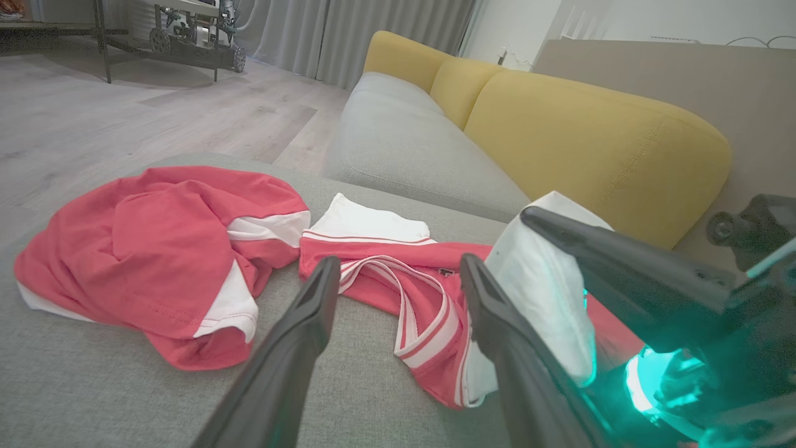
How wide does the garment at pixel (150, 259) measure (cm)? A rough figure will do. I'd say 16 cm.
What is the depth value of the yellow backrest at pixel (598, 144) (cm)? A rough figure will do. 71 cm from the camera.
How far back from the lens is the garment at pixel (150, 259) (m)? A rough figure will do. The depth is 0.19 m.
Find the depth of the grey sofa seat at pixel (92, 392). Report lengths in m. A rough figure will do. Its depth is about 0.16 m.
